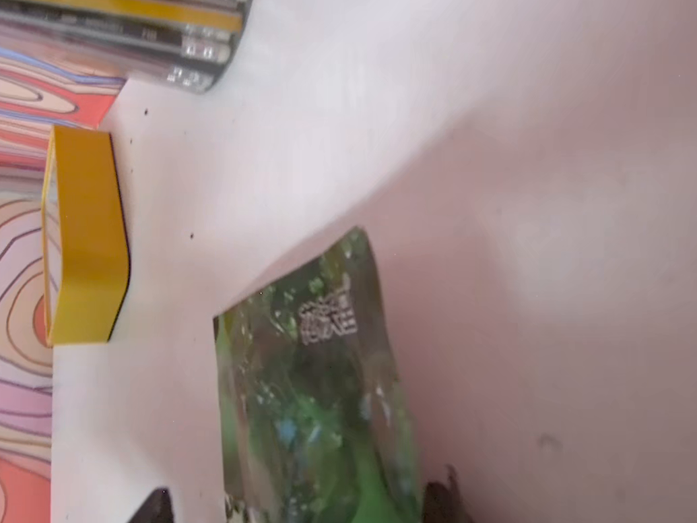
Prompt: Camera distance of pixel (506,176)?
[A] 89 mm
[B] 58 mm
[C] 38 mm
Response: A

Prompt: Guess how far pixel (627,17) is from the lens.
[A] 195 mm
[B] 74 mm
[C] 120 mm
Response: B

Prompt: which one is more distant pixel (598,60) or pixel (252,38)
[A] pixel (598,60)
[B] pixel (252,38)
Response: B

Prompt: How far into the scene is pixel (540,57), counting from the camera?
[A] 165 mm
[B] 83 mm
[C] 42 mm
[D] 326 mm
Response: B

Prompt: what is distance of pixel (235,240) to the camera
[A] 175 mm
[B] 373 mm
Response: A

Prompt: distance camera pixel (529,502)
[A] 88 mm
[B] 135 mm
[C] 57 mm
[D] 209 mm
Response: A

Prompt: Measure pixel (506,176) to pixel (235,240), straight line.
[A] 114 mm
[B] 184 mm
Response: A

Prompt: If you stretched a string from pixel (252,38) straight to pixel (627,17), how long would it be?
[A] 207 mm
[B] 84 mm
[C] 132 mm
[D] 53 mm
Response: C

